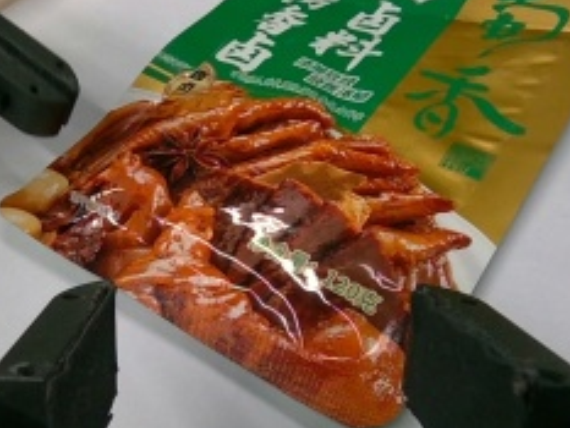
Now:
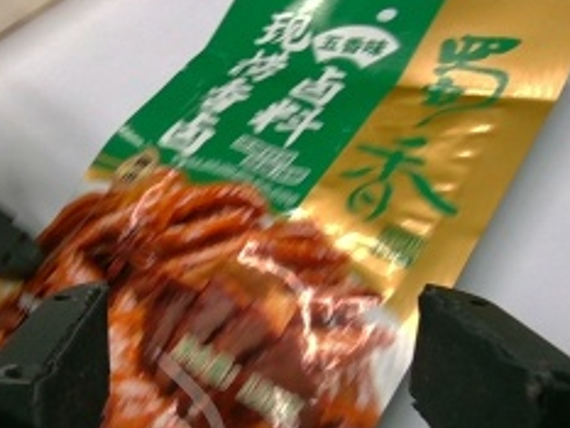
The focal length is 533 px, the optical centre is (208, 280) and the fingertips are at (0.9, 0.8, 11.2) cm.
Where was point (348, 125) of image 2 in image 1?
[409, 53]
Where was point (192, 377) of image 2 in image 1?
[267, 270]
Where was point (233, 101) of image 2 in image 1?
[290, 26]
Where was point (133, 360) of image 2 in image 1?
[203, 255]
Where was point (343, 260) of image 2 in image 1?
[415, 170]
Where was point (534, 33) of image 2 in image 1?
out of view
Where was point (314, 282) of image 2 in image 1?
[387, 189]
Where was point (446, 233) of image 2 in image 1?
[514, 150]
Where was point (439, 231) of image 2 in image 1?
[506, 148]
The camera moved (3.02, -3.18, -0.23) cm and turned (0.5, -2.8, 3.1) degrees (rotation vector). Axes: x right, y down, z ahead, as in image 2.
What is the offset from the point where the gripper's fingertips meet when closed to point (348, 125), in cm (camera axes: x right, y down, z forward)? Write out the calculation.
Same point in image 1: (409, 53)
Lens distortion: small
Without the rotation = (409, 53) rotated by (-0.5, 2.8, -3.1) degrees = (426, 43)
Parallax in y = 43 - 125 = -82 px
Pixels from centre = 43 - 280 = -237 px
Depth = (focal length · move down - pixels from centre · move ahead) / parallax = (533 · (-3.18) - (-237) · (-0.23)) / (-82) = (-1694.94 - 54.51) / (-82) = -1749.45 / (-82) = 21.3 cm
Right of the camera = (x - centre x) · depth / focal length = (348 - 208) · 21.3 / 533 = 5.6 cm
Down from the camera = (y - centre y) · depth / focal length = (125 - 280) · 21.3 / 533 = -6.2 cm
Offset = (right, down, depth) - fingertips = (5.6, -6.2, 21.3) - (0.9, 0.8, 11.2) = (4.7, -7.0, 10.1) cm
Would the fingertips close on that exact spot? no
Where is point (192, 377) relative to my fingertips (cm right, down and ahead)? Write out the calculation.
Same point in image 1: (267, 270)
Lens distortion: small
Without the rotation = (267, 270) rotated by (-0.5, 2.8, -3.1) degrees = (293, 271)
Parallax in y = 271 - 377 = -106 px
Pixels from centre = 271 - 280 = -9 px
Depth = (focal length · move down - pixels from centre · move ahead) / parallax = (533 · (-3.18) - (-9) · (-0.23)) / (-106) = (-1694.94 - 2.07) / (-106) = -1697.01 / (-106) = 16.0 cm
Right of the camera = (x - centre x) · depth / focal length = (192 - 208) · 16.0 / 533 = -0.5 cm
Down from the camera = (y - centre y) · depth / focal length = (377 - 280) · 16.0 / 533 = 2.9 cm
Offset = (right, down, depth) - fingertips = (-0.5, 2.9, 16.0) - (0.9, 0.8, 11.2) = (-1.4, 2.1, 4.8) cm
Would the fingertips close on that exact spot? no
